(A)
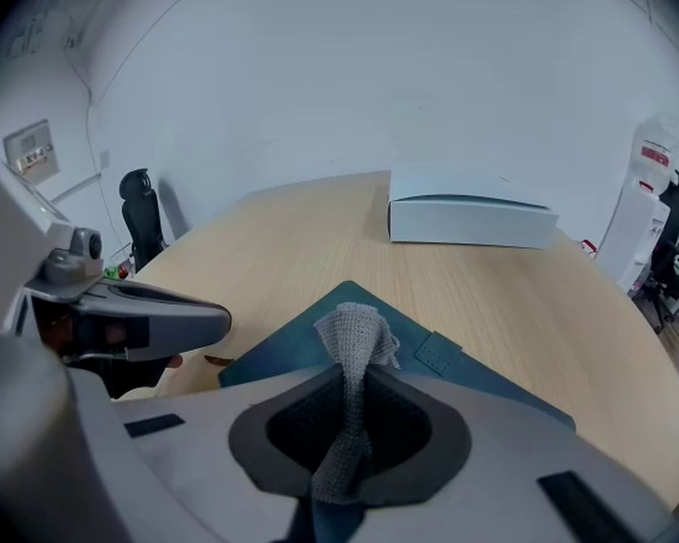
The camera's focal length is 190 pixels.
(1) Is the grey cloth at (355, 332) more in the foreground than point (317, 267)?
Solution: yes
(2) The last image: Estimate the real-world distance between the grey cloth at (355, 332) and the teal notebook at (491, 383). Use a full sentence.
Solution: The vector from the grey cloth at (355, 332) to the teal notebook at (491, 383) has a length of 0.092m.
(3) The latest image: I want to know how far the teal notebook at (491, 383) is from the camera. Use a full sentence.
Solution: The teal notebook at (491, 383) appears at a camera distance of 0.084m.
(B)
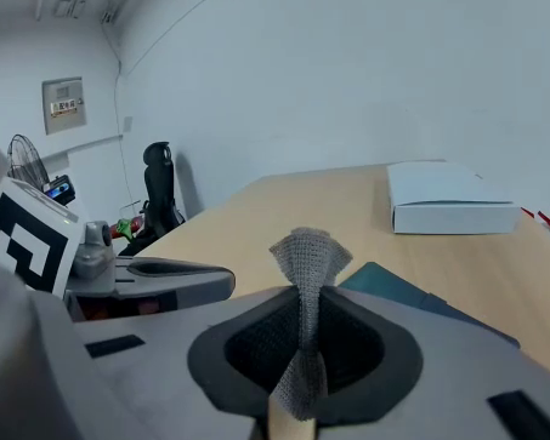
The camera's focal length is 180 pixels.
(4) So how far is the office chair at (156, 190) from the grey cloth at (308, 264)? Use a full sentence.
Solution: The Euclidean distance from the office chair at (156, 190) to the grey cloth at (308, 264) measures 1.570m.
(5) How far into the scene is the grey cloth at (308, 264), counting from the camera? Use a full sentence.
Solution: The camera is separated from the grey cloth at (308, 264) by 0.106m.
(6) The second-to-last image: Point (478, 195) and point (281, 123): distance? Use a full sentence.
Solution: From point (478, 195) to point (281, 123) it is 0.919m.
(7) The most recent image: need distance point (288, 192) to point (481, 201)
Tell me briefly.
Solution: Straight-line distance, point (288, 192) to point (481, 201): 0.602m.
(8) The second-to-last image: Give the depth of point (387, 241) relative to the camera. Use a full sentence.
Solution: The distance between the lens and point (387, 241) is 0.270m.
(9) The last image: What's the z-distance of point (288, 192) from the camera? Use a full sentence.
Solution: The image puts point (288, 192) at a depth of 0.712m.
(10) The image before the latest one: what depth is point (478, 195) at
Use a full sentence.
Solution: The range from the camera to point (478, 195) is 0.187m.
